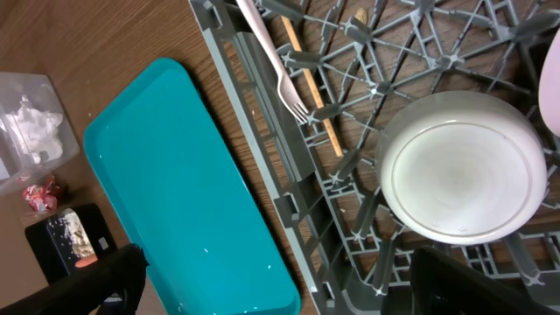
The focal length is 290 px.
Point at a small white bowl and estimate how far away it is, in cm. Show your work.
Pixel: (461, 165)
Edge pixels: (445, 91), (476, 243)
Size in pixels = sqrt((476 - 445)^2 + (243 - 91)^2) = 155 px
True size ≈ 10.9 cm
Depth = focal length * true size / size in pixels = 290 * 10.9 / 155 = 20.4 cm
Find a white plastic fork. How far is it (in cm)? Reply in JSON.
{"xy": [289, 95], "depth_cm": 30.5}
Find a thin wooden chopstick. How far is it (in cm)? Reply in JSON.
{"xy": [331, 132], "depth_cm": 28.9}
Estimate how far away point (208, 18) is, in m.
0.250
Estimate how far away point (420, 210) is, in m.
0.205
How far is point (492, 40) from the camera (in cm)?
23.2
